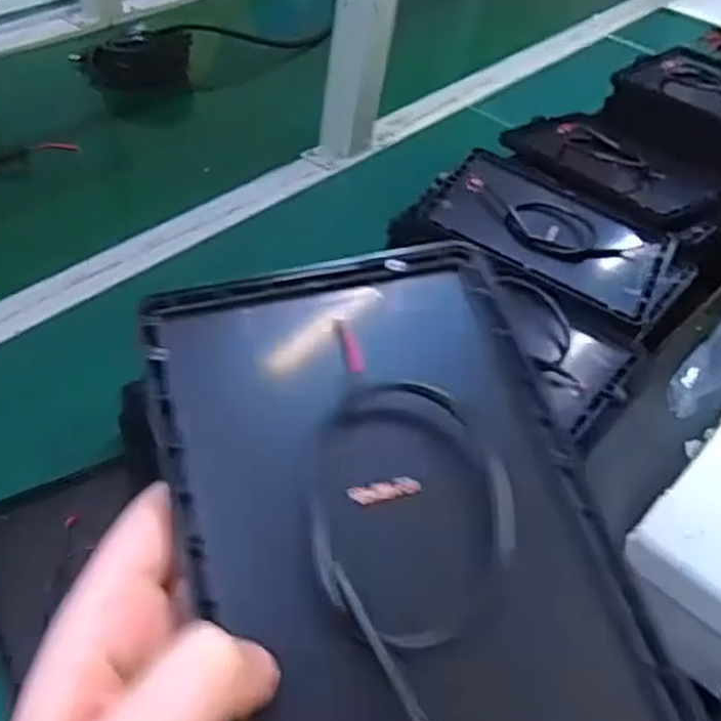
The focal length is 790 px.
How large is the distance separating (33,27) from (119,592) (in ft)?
3.648

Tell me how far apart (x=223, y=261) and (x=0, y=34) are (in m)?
0.609

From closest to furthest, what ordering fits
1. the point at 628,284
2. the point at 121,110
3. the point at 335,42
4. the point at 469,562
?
the point at 469,562 < the point at 628,284 < the point at 335,42 < the point at 121,110

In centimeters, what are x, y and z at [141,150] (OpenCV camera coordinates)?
(-29.8, -28.6, 104.0)

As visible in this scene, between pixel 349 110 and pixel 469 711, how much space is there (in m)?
0.706

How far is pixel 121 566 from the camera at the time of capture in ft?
0.642

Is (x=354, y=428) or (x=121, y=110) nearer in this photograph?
(x=354, y=428)

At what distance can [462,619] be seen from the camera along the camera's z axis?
0.213m

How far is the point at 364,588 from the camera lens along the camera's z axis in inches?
8.32

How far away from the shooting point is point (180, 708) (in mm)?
164

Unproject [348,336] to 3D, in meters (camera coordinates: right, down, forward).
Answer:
(-0.004, -0.007, 0.248)

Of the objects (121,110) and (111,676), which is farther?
(121,110)

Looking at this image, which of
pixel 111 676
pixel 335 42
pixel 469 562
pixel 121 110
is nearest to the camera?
pixel 111 676

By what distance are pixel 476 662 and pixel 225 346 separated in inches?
4.42

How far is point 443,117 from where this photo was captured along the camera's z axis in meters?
0.941

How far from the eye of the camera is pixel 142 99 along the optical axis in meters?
0.978

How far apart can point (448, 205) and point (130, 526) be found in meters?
0.416

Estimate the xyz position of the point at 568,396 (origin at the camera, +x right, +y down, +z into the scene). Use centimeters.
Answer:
(12.0, 2.1, 47.7)

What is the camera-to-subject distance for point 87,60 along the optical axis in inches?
36.45

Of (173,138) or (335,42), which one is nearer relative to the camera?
(335,42)

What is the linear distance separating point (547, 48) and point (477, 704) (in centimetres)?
115.8

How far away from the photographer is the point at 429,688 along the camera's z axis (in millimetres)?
201

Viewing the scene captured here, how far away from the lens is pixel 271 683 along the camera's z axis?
0.615 ft
